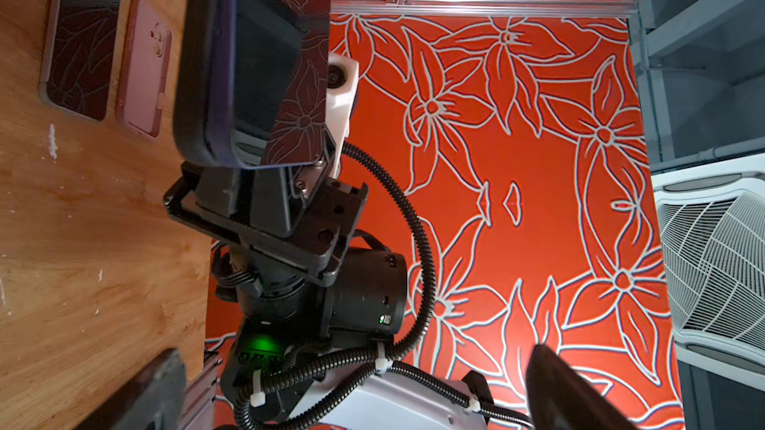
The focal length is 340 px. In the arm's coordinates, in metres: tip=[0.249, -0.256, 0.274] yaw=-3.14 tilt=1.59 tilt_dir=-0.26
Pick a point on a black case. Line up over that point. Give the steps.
Black case: pixel (195, 33)
Spot straight below the gripper: left of the picture
Gap right in the picture ≈ -0.055 m, after correcting for the viewing angle (in raw pixels, the point is right of the landing spot)
Gap up in the picture ≈ -0.065 m
Picture right, in the arm's axes = (cos(yaw), sin(yaw)) = (cos(-3.14), sin(-3.14)) = (-1.000, -0.002)
Picture up, in the arm's axes = (-sin(yaw), cos(yaw)) = (0.002, -1.000)
Move = gap right · picture right + gap up · picture up = -0.055 · (-1.000, -0.002) + (-0.065) · (0.002, -1.000) = (0.055, 0.065) m
New position = tip + move = (0.249, -0.256) + (0.055, 0.065) = (0.304, -0.191) m
Distance to move = √(0.055² + 0.065²) = 0.085 m
Lined up already (within 0.02 m)? 0.085 ≥ 0.02, so no
